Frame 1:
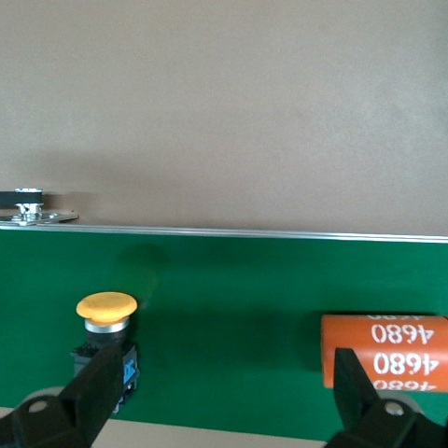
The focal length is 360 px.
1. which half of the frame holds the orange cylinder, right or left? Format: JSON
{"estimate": "right"}
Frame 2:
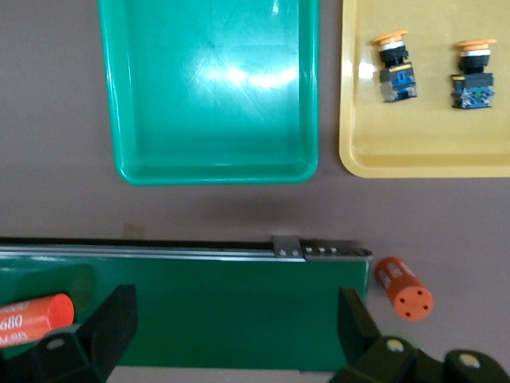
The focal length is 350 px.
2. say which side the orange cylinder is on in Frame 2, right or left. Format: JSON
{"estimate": "right"}
